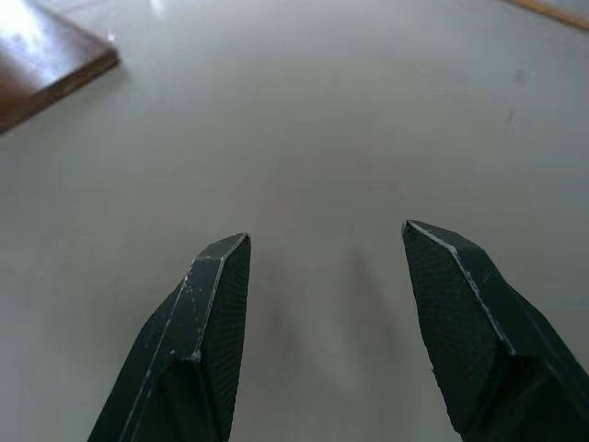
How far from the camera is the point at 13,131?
0.486 ft

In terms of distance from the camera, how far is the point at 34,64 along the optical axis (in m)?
0.162

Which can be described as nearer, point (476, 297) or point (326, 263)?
point (476, 297)

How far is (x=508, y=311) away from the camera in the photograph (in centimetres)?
6.2

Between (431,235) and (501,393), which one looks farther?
(431,235)

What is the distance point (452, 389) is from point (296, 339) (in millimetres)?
45

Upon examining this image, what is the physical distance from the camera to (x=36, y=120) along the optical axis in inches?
5.97

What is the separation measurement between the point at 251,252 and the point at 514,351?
0.077 m

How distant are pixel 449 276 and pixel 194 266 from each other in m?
0.052

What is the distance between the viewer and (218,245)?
96mm

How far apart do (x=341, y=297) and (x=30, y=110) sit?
150 mm

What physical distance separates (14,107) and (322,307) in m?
0.147

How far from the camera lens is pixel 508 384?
0.060 meters

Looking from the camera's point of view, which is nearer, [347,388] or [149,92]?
[347,388]

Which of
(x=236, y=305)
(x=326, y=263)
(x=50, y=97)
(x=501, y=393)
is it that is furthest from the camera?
(x=50, y=97)

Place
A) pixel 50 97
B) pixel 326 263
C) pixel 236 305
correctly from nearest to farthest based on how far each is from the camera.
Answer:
1. pixel 236 305
2. pixel 326 263
3. pixel 50 97

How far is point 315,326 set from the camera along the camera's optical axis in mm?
107

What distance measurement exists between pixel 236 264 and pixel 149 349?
34mm

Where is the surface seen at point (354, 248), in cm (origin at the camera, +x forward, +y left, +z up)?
(12.1, -2.0, -0.9)

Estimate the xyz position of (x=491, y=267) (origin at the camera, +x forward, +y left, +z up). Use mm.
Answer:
(69, -38, -9)

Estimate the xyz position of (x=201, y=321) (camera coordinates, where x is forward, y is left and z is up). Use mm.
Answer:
(63, 16, -17)

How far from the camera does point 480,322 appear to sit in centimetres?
6.3

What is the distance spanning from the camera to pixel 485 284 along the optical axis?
66 millimetres
